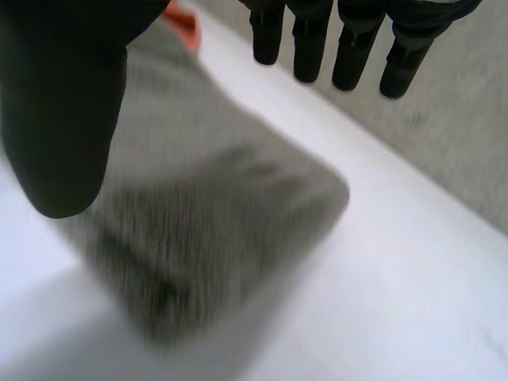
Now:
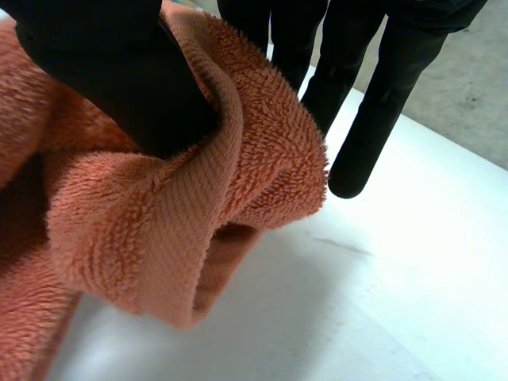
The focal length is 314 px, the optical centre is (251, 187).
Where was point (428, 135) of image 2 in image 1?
[376, 146]
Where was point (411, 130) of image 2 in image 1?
[361, 140]
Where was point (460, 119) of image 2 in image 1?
[406, 135]
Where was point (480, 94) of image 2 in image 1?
[425, 114]
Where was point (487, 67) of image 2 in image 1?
[433, 90]
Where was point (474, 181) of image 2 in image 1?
[408, 194]
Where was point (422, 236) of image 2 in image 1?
[348, 242]
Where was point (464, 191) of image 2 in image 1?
[397, 203]
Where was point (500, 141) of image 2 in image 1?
[437, 160]
